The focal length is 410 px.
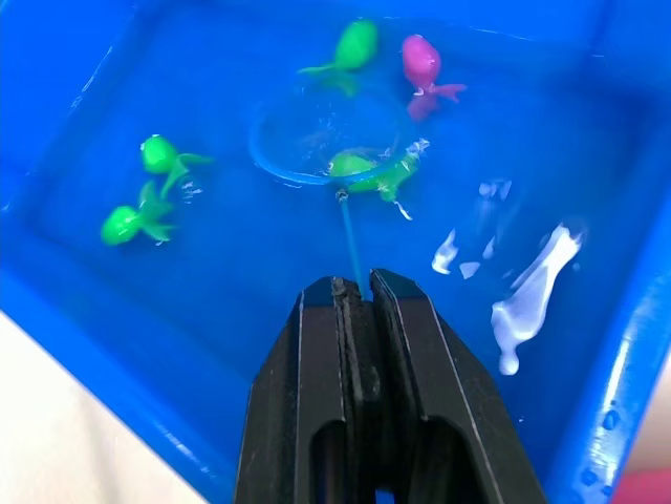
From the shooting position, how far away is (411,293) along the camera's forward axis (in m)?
0.075

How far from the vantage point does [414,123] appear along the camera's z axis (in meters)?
0.164

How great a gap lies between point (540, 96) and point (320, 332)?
0.453 ft

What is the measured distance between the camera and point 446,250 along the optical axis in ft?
0.479

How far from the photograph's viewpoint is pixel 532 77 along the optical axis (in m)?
0.156

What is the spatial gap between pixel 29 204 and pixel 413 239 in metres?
0.199

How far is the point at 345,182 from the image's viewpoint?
15.3 cm

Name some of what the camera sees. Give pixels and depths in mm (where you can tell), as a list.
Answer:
- net [315, 143]
- green fish [349, 166]: 155 mm
- pink fish [421, 68]: 158 mm

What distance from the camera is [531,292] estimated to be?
128 millimetres

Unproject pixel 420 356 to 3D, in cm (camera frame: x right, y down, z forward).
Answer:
(1.3, 1.6, 6.3)

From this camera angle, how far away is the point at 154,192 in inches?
7.41

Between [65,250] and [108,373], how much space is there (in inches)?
4.84

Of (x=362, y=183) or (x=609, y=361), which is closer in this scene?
(x=609, y=361)

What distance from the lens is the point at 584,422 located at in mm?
79

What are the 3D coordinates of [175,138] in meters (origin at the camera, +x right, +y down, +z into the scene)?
(-0.078, -0.054, 0.197)

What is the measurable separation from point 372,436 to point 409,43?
0.483 feet
